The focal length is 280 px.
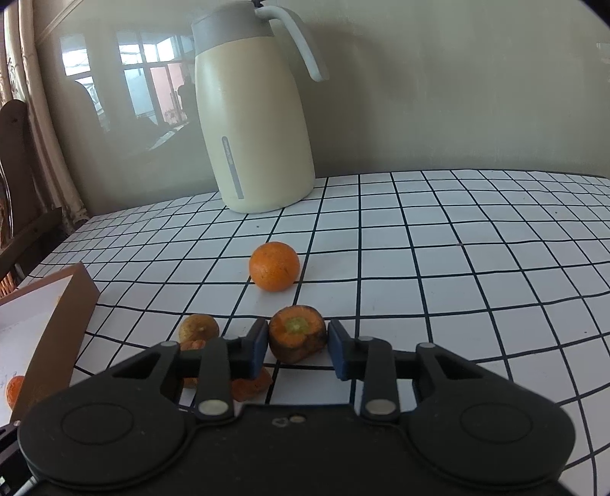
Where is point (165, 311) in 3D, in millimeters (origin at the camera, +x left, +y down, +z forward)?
(117, 46, 227)

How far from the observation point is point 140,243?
1.168 ft

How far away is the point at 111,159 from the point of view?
0.497m

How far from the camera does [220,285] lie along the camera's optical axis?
0.244 meters

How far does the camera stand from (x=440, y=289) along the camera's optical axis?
18.8 centimetres

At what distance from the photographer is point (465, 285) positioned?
185 mm

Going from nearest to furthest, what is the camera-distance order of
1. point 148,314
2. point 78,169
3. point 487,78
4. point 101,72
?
1. point 148,314
2. point 487,78
3. point 101,72
4. point 78,169

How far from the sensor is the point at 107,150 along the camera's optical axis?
48.6cm

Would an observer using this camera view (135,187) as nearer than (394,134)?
No

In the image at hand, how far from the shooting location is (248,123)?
28.6cm

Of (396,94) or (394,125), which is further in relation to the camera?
(394,125)

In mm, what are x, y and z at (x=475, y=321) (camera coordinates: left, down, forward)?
(-115, 41, 157)

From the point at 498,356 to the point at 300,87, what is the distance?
1.349 feet

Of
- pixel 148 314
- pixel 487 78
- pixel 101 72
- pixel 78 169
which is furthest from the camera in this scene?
pixel 78 169

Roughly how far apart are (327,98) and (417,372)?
0.401m

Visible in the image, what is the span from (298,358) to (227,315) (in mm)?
92

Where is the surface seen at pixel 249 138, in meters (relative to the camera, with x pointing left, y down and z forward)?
(0.056, -0.135, 0.294)

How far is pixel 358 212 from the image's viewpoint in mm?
305

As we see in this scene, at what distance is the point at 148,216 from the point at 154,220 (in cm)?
4.0

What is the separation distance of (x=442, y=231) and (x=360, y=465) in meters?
0.247

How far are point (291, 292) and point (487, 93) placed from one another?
1.354 feet

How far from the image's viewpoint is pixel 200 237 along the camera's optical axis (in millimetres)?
330
